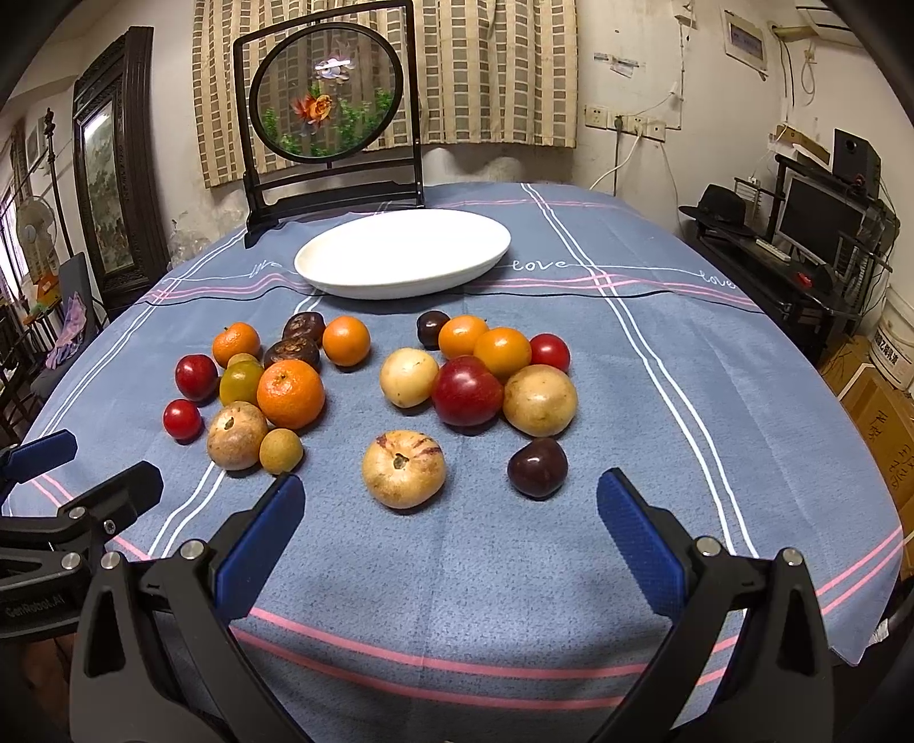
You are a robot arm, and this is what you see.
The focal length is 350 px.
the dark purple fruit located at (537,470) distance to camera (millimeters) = 164
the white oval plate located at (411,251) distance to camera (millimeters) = 429
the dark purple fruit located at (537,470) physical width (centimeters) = 3.0
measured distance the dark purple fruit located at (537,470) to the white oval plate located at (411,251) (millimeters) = 347
